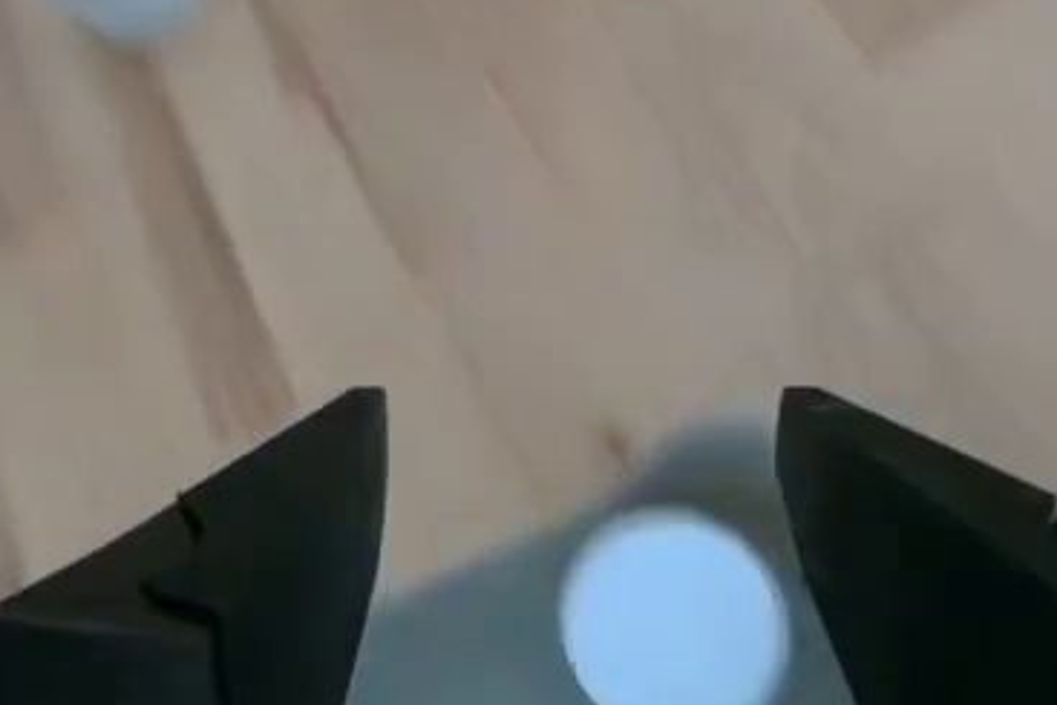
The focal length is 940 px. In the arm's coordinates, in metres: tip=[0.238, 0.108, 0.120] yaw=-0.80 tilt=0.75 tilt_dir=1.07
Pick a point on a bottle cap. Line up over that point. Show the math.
Bottle cap: at (672, 617)
Going straight down, the gripper lands at: (673, 515)
Gap right in the image ≈ 0.005 m
Gap up in the image ≈ -0.023 m
Image right, in the arm's axes = (cos(yaw), sin(yaw)) = (cos(-0.80), sin(-0.80)) = (0.697, -0.717)
Image up, in the arm's axes = (-sin(yaw), cos(yaw)) = (0.717, 0.697)
Move = gap right × image right + gap up × image up = 0.005 × (0.697, -0.717) + (-0.023) × (0.717, 0.697) = (-0.013, -0.020) m
Goal = tip + move = (0.238, 0.108) + (-0.013, -0.020) = (0.225, 0.088) m
Length of the move = √((-0.013)² + (-0.020)²) = 0.024 m
Lined up already (within 0.02 m)? 0.024 ≥ 0.02, so no
